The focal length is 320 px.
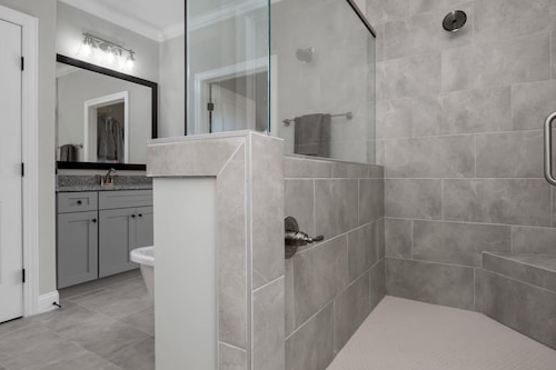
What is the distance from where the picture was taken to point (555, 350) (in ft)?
5.11

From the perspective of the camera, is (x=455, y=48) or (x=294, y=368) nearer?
(x=294, y=368)

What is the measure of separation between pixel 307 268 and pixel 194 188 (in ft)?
1.88

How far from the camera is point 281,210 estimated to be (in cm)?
100

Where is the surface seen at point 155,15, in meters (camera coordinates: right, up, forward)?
(-1.36, 1.89, 3.52)

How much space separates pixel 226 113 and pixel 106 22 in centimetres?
318

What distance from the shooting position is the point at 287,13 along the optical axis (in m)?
1.49

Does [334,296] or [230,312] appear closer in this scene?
[230,312]

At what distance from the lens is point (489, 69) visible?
199 cm

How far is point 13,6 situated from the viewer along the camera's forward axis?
7.20 ft

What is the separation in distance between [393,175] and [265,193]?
5.49ft

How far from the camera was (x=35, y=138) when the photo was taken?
7.51 ft

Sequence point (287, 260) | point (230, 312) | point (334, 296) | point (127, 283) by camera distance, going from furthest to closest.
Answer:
1. point (127, 283)
2. point (334, 296)
3. point (287, 260)
4. point (230, 312)

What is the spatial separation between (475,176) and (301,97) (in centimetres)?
133

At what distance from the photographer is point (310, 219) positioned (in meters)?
1.29

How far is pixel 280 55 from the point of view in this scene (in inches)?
55.0

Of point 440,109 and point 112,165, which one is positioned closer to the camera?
point 440,109

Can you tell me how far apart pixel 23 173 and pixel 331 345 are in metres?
2.30

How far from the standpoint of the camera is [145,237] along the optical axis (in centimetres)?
322

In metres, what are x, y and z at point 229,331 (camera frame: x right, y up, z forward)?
(-0.13, -0.41, 0.90)

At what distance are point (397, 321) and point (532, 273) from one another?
0.78 meters

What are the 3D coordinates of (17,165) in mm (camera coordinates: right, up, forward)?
(-1775, 140, 2226)

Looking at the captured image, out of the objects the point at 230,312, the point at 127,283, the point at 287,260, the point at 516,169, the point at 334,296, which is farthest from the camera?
the point at 127,283
